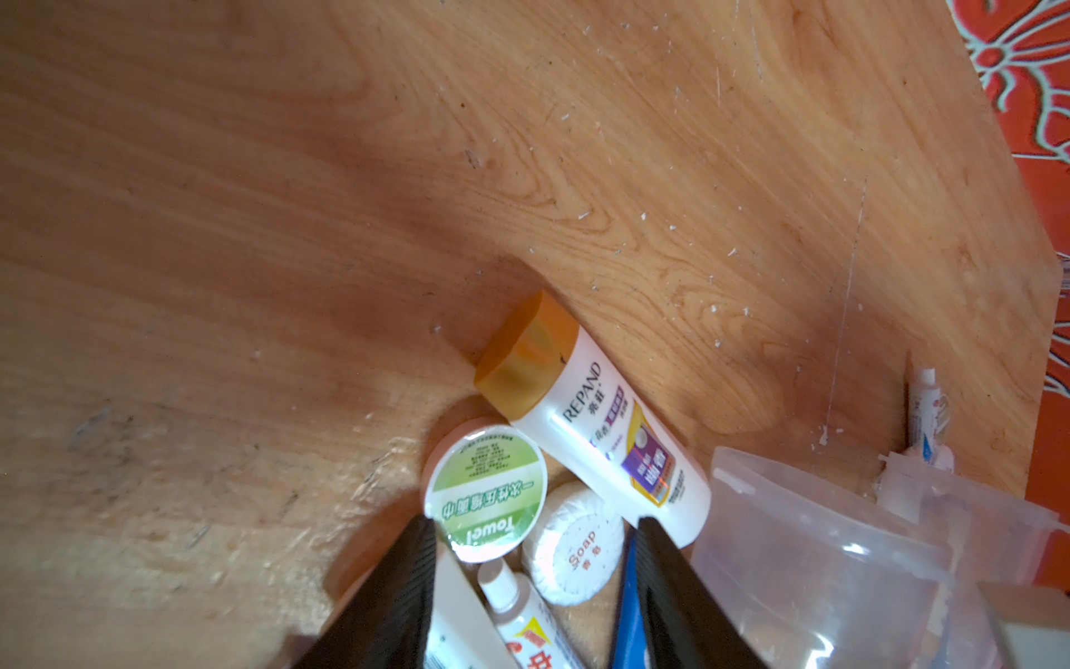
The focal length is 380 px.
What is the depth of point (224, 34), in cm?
10.0
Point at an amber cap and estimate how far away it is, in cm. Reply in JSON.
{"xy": [529, 349], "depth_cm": 12.0}
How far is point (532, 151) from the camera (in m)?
0.14
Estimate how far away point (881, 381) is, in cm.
29.0
